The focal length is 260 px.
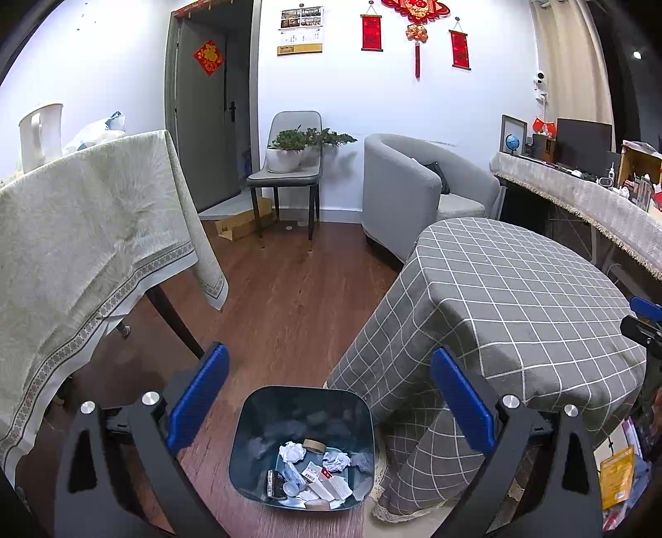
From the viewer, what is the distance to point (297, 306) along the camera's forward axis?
3.489 feet

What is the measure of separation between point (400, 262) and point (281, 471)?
3.808ft

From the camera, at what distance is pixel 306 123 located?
1456mm

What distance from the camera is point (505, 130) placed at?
4.278 ft

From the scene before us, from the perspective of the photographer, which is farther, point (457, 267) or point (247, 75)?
point (247, 75)

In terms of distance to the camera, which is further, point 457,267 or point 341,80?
point 341,80

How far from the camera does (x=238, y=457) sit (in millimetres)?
328

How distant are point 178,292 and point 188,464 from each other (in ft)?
2.85

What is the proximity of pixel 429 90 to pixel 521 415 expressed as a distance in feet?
6.19

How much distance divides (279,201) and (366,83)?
3.459ft

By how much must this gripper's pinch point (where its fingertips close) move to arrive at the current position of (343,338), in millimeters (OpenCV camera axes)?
(53, 200, 780)

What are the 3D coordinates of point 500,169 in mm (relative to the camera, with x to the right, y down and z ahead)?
(1216, -741, 1398)

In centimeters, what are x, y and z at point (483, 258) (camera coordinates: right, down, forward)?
(23.9, -2.4, 34.3)

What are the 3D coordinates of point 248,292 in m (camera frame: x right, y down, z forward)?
(-0.375, 0.086, 1.136)

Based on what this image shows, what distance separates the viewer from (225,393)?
27.00 inches

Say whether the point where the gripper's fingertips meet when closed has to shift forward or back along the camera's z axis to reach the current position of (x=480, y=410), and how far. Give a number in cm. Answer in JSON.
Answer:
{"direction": "back", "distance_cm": 6.7}

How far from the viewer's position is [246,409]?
1.270ft

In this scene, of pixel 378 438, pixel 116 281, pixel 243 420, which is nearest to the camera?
pixel 116 281

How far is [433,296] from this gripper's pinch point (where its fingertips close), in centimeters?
18.8

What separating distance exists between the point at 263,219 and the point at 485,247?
157.2cm

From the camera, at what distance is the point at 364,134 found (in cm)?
152.9

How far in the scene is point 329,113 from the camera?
1.48 metres

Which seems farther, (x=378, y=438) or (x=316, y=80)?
(x=316, y=80)

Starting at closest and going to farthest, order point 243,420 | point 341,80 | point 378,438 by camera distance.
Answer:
point 243,420 < point 378,438 < point 341,80

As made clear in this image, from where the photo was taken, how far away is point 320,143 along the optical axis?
4.593 ft

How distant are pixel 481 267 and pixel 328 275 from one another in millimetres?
963

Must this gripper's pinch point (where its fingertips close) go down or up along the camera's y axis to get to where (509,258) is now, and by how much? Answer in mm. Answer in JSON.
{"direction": "up", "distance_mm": 62}
